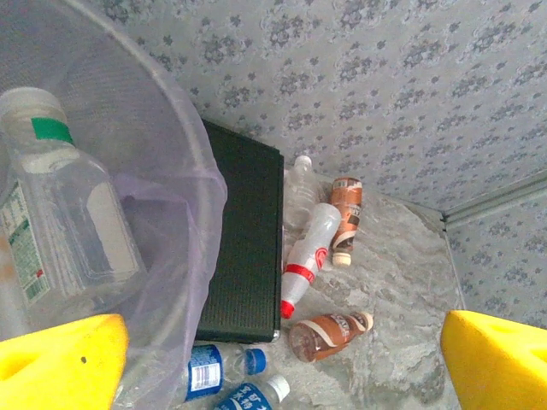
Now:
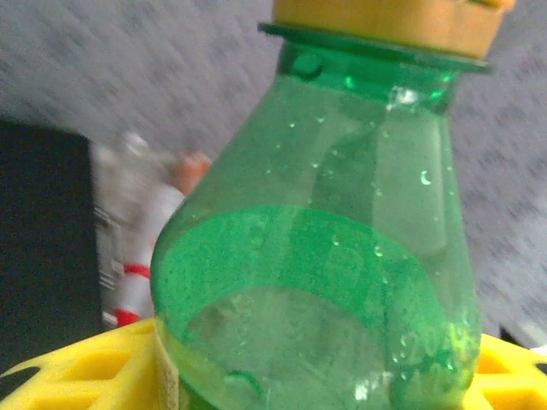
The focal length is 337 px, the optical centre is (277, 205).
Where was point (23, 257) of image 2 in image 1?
[233, 238]
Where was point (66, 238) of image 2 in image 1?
[259, 231]
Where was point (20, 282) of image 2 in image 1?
[230, 256]
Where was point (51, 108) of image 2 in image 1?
[257, 126]
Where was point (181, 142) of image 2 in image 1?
[336, 167]
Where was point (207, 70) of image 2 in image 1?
[387, 113]
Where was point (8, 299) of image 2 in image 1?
[222, 267]
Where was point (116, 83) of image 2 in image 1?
[312, 114]
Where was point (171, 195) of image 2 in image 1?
[330, 212]
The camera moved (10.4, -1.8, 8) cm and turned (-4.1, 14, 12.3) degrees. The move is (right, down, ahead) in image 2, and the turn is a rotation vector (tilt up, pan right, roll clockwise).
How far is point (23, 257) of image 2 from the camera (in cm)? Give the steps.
Same point in image 1: (233, 238)
Lens distortion: small
Without the rotation = (233, 238) rotated by (4.1, -14, -12.3) degrees = (152, 233)
Disparity in x = 152 − 23 = 129 px
Pixels from centre = 152 − 277 = -125 px
Depth = (focal length × move right − pixels from centre × move ahead) ÷ disparity = (337 × 10.4 − (-125) × 8) ÷ 129 = (3504.8 − (-1000)) ÷ 129 = 4504.8 ÷ 129 = 34.9 cm
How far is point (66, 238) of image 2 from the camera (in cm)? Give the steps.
Same point in image 1: (259, 231)
Lens distortion: small
Without the rotation = (259, 231) rotated by (4.1, -14, -12.3) degrees = (178, 220)
Disparity in x = 178 − 66 = 112 px
Pixels from centre = 178 − 277 = -99 px
Depth = (focal length × move right − pixels from centre × move ahead) ÷ disparity = (337 × 10.4 − (-99) × 8) ÷ 112 = (3504.8 − (-792)) ÷ 112 = 4296.8 ÷ 112 = 38.4 cm
